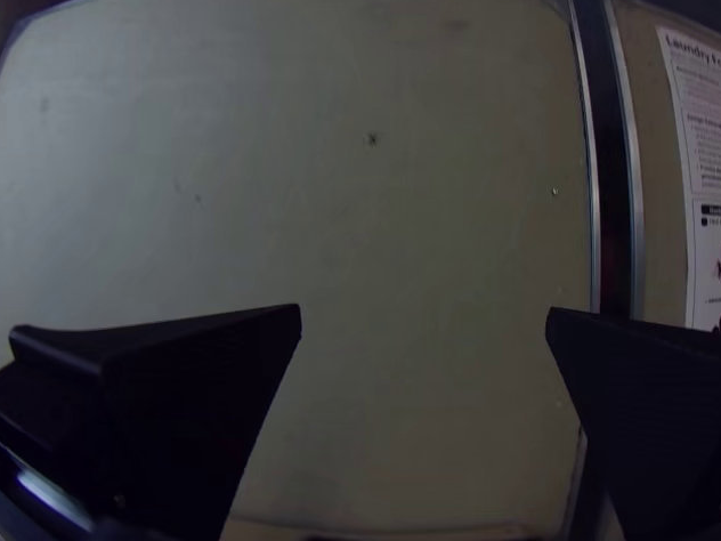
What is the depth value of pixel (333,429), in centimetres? 59.0 cm
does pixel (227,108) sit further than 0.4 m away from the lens yes
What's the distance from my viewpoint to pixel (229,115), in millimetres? 612 mm
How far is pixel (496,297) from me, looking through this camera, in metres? 0.580 m
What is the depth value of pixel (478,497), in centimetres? 57.4 cm
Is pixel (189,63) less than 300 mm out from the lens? no
